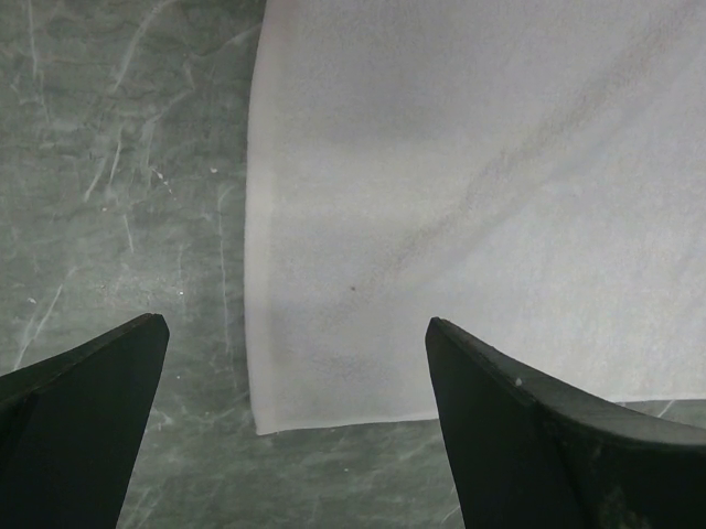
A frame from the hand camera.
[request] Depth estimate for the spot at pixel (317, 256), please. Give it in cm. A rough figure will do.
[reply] 27 centimetres
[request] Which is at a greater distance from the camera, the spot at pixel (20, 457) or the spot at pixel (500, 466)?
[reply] the spot at pixel (500, 466)
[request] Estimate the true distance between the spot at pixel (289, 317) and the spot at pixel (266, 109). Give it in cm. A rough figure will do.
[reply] 12 centimetres
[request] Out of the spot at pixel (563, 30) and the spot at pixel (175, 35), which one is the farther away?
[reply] the spot at pixel (563, 30)
